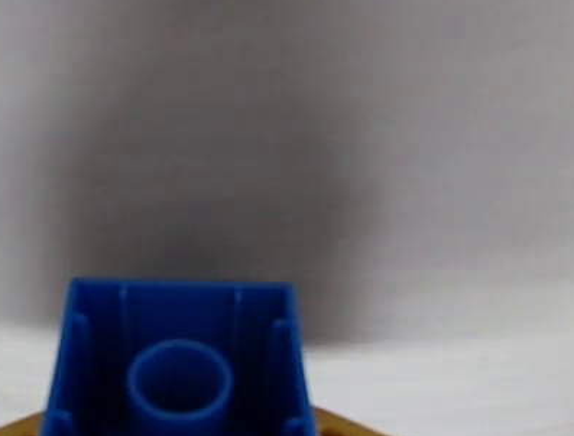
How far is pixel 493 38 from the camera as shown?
77 millimetres

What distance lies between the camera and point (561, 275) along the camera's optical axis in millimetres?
105

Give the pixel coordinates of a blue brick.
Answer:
(178, 407)

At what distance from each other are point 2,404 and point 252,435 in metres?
0.065

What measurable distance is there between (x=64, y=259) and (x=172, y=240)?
0.73 inches

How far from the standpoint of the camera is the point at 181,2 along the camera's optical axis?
71mm

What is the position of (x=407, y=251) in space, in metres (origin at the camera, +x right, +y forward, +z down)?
(0.020, 0.098, 0.006)

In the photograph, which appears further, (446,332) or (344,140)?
(446,332)

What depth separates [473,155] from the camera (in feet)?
0.288

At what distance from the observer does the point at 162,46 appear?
75 millimetres

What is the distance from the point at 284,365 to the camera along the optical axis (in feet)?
0.250

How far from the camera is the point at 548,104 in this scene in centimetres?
8.4

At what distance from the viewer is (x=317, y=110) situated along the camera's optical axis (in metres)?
0.082

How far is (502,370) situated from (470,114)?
62 millimetres

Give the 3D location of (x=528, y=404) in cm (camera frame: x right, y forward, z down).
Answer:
(5.9, 13.0, 4.5)

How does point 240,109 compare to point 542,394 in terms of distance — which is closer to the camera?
point 240,109

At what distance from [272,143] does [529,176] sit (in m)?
0.042
